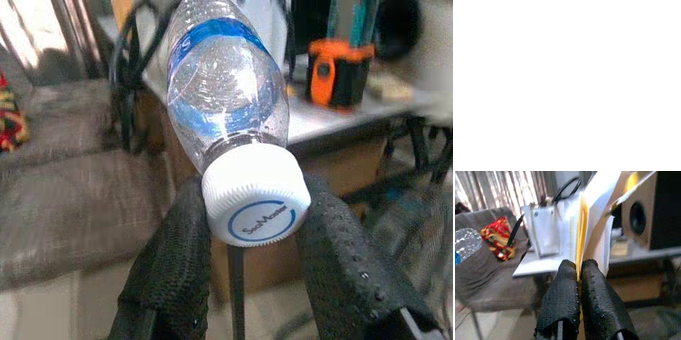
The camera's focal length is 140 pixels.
[request] If you stretched a string from the table at pixel column 536, row 266 straight to the surface at column 540, row 209, how long would it be?
Options: 0.19 m | 0.10 m
[reply] 0.19 m
[request] distance from camera to the table at pixel column 536, row 266?
Options: 1.22 m | 0.48 m | 0.77 m
[reply] 0.48 m
[request] Can you see whether the surface at column 592, row 269 or the surface at column 559, row 240 is farther from the camera?
Options: the surface at column 559, row 240 | the surface at column 592, row 269
[reply] the surface at column 559, row 240
[request] From this vantage point, how far off is the surface at column 593, row 277?
Options: 0.48 m | 0.14 m | 0.26 m | 0.07 m
[reply] 0.07 m
[request] Let me know the depth of the surface at column 477, row 280.
Options: 1.34 m | 0.91 m | 1.98 m | 2.93 m
[reply] 0.91 m
[request] Give the depth of the surface at column 540, row 209 relative to the camera.
Options: 0.47 m | 0.24 m | 1.81 m | 0.92 m
[reply] 0.47 m
